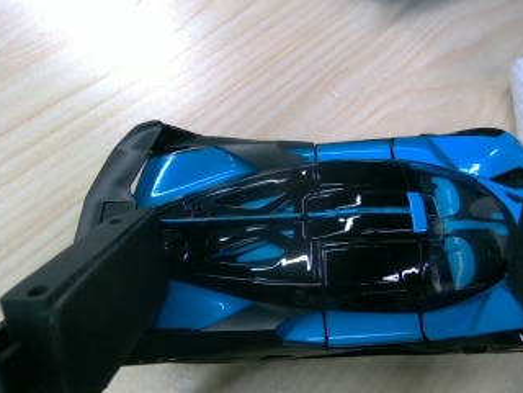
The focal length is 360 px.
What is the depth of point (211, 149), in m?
0.106
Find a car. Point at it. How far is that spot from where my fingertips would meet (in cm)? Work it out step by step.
Where the fingertips would meet: pixel (332, 220), depth: about 11.4 cm
Car: pixel (337, 241), depth: about 9.4 cm
Ahead = object depth - fingertip depth = 9.4 - 11.4 = -2.0 cm
Right of the fingertips: about 0.0 cm
Down from the fingertips: about 0.4 cm
Total distance = sqrt(ahead^2 + right^2 + down^2) = sqrt((-2.0)^2 + 0.0^2 + 0.4^2) = 2.0 cm
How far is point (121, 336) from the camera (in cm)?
6.8
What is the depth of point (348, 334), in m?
0.091
